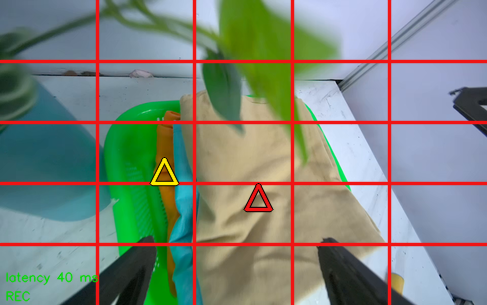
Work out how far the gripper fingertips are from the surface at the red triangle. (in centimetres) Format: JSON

{"estimate_cm": 12.7}

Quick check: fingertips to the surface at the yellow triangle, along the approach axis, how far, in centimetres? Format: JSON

{"estimate_cm": 17.6}

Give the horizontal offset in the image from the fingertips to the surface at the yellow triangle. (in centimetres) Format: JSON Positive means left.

{"left_cm": 12.6}

